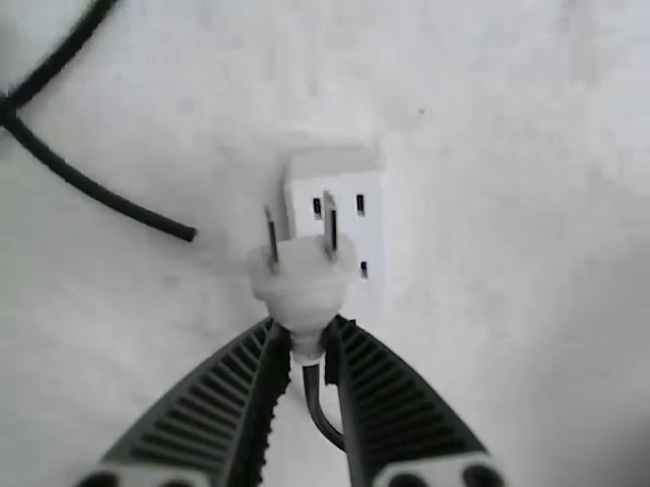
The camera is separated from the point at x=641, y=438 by 22.3 centimeters.
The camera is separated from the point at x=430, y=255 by 15.9 centimeters.
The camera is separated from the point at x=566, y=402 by 20.6 centimeters.
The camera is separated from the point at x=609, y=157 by 13.9 centimeters.
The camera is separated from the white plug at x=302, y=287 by 10.7 centimeters.
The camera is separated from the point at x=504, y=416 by 21.1 centimeters.
